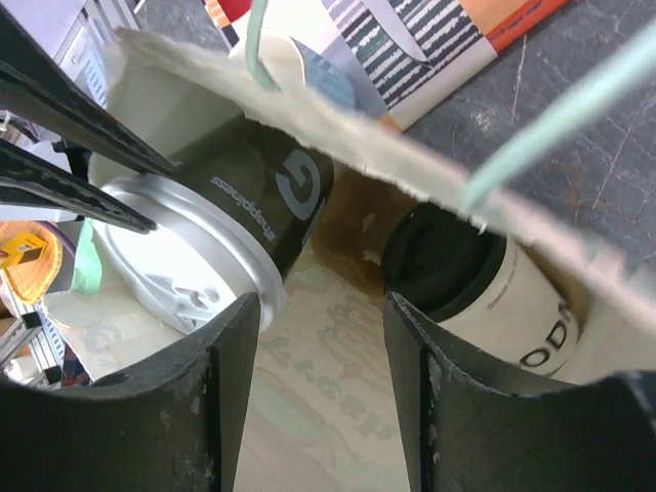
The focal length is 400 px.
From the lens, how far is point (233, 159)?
0.534 ft

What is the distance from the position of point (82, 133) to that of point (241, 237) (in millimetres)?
55

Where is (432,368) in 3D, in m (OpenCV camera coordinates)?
(0.023, 0.026, 0.087)

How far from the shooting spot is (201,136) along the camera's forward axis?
0.548 feet

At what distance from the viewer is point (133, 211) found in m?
0.129

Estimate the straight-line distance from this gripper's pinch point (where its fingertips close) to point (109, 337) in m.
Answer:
0.094

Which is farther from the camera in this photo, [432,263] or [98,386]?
[432,263]

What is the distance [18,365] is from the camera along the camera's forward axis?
2.567 ft

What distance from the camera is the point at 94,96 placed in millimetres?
572

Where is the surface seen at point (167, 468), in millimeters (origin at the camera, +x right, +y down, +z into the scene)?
(-26, 37, 66)

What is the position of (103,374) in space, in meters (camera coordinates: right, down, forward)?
(-0.087, 0.050, 0.156)

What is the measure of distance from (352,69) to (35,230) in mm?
600

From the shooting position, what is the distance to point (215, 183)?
0.482 ft

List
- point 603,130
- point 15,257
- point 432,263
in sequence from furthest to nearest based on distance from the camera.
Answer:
point 15,257
point 603,130
point 432,263

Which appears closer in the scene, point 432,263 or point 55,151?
point 432,263

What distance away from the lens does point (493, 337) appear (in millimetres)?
234

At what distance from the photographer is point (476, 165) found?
1.099 feet

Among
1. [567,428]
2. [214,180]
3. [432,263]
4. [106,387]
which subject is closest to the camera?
[567,428]

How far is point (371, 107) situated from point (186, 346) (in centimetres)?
32.2

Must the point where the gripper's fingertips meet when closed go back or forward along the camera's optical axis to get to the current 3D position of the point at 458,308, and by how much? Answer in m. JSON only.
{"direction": "forward", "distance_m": 0.069}

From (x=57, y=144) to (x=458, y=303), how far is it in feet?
1.203

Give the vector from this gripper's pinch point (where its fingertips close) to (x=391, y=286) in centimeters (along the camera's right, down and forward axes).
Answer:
(4.1, 0.3, 9.5)

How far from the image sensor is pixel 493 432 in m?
0.056

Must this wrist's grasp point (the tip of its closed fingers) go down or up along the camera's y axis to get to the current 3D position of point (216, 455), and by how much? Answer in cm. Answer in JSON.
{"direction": "down", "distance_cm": 2.8}

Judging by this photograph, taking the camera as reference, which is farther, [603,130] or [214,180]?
[603,130]

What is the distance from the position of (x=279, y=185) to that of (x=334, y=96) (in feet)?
0.599

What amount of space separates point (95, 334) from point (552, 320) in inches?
9.89
